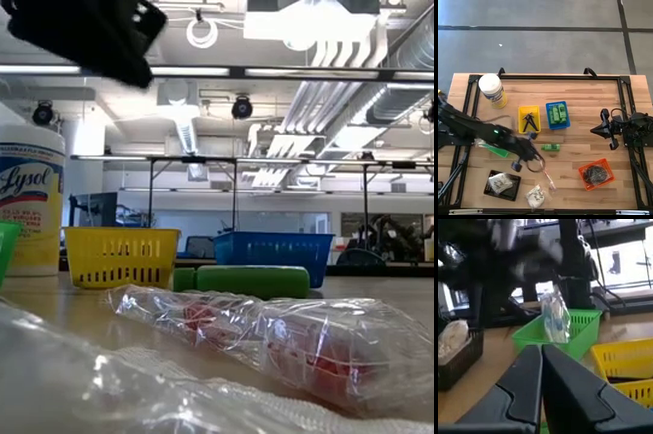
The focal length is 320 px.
> Of the surface at column 611, row 232 and the surface at column 480, row 341, which has the smaller depth?
the surface at column 480, row 341
> Of the surface at column 446, row 345 and the surface at column 552, row 415, which has the smaller depth?
the surface at column 552, row 415
> Of the surface at column 604, row 238 and the surface at column 606, row 364, which has the smaller depth?
the surface at column 606, row 364
> If I'm looking through this camera, how far away is the surface at column 531, row 348? No need to be exact. Say it as you would aloud.
one hundred two millimetres
> how far is it the surface at column 604, row 238 to the surface at column 446, row 345
No need to be exact. Say it as you would aloud.
eight hundred seven millimetres
> How far apart, point to point, are the surface at column 531, row 348 and the surface at column 606, row 364? No need to be exact. Say it as you would aloud.
three hundred eighty-nine millimetres
> How far apart, point to point, are the surface at column 480, row 341 and the surface at column 552, row 415? No need to be exact. Say it as you would aloud.
five hundred twelve millimetres
